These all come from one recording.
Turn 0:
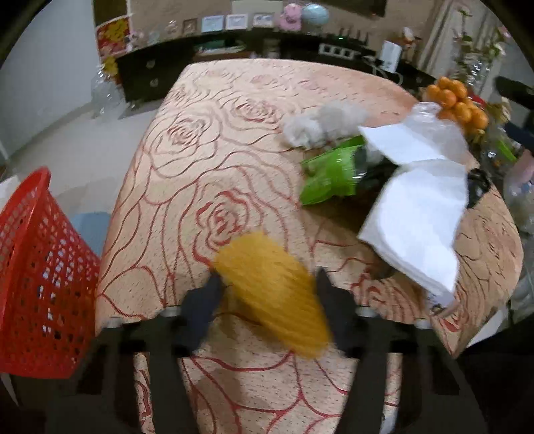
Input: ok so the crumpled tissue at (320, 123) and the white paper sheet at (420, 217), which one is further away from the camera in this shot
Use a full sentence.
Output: Between the white paper sheet at (420, 217) and the crumpled tissue at (320, 123), the one that lies farther from the camera is the crumpled tissue.
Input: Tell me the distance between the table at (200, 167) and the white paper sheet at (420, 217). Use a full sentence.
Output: A straight line from the table at (200, 167) to the white paper sheet at (420, 217) would be 0.180 m long.
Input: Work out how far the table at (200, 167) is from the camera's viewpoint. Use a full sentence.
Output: The z-distance from the camera to the table at (200, 167) is 0.183 m.
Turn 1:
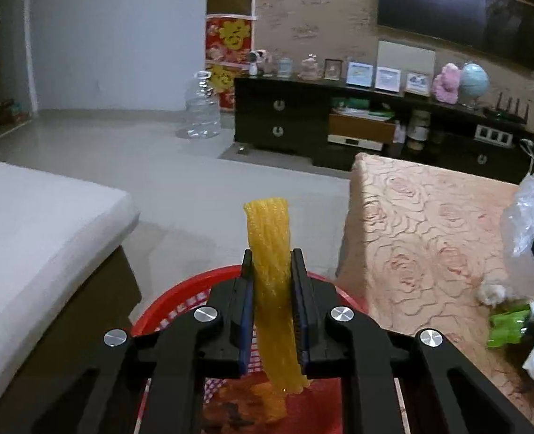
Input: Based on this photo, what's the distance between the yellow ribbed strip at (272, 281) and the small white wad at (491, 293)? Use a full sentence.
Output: The 3D distance between the yellow ribbed strip at (272, 281) and the small white wad at (491, 293) comes to 0.366 m.
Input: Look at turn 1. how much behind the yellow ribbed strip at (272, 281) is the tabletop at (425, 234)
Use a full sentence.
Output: The depth gap between the yellow ribbed strip at (272, 281) and the farther tabletop at (425, 234) is 0.339 m.
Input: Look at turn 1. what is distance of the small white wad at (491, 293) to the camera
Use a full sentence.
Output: The range from the camera to the small white wad at (491, 293) is 0.298 m.
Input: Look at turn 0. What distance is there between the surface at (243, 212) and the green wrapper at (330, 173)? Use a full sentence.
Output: Going straight from the surface at (243, 212) to the green wrapper at (330, 173) covers 0.073 m.
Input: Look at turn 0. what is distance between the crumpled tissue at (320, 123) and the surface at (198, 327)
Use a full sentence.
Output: The crumpled tissue at (320, 123) and the surface at (198, 327) are 0.191 m apart.
